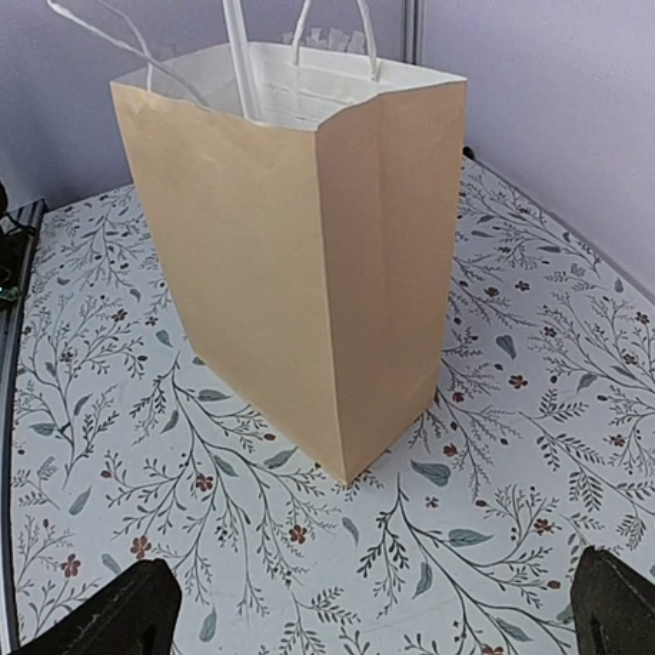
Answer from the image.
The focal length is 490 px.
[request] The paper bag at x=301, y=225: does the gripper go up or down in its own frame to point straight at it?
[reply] up
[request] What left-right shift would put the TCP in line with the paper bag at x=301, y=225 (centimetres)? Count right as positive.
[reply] -2.8
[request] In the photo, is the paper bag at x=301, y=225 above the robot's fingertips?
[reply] yes
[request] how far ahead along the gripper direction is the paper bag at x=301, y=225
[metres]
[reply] 0.145
